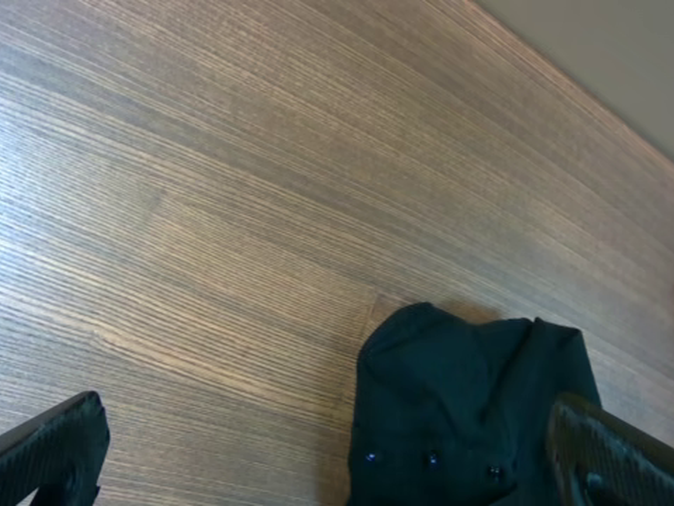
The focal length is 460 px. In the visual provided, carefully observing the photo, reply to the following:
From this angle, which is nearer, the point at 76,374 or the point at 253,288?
the point at 76,374

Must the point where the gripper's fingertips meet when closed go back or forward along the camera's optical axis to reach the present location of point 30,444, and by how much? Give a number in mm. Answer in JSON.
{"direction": "back", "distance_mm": 24}

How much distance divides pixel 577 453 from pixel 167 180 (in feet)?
0.868

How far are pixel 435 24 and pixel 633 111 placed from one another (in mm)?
241

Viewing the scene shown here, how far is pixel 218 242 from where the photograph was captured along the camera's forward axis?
0.294 m

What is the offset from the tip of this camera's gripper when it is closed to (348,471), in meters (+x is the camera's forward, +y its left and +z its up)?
(0.218, -0.010, -0.117)

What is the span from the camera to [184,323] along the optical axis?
0.919 feet

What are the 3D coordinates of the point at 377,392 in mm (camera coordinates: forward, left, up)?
(304, -27, -93)

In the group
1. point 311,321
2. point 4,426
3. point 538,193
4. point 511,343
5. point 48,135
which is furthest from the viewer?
point 538,193

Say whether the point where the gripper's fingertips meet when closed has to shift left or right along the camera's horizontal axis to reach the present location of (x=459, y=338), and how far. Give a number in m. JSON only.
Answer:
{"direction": "right", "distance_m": 0.088}

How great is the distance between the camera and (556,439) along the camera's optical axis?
0.092 m

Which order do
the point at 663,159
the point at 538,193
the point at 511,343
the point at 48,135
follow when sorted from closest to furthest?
the point at 48,135 < the point at 511,343 < the point at 538,193 < the point at 663,159

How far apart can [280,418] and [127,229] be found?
0.504 ft

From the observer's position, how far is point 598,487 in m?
0.081

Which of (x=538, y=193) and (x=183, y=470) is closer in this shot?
(x=183, y=470)

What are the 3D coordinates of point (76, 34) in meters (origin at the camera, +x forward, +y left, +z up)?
(0.272, 0.158, 0.133)

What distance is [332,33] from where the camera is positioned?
1.138 feet

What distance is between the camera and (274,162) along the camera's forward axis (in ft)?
1.038

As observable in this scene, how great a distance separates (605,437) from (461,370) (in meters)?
0.237

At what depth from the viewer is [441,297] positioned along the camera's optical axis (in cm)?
36.3

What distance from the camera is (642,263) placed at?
47.4 centimetres

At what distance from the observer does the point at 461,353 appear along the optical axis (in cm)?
31.1

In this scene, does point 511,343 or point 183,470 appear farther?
point 511,343

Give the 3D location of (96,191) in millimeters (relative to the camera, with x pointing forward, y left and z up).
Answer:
(267, 143, 36)

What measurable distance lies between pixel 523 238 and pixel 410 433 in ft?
0.681

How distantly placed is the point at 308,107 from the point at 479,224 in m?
0.172

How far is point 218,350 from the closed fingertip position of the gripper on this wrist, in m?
0.206
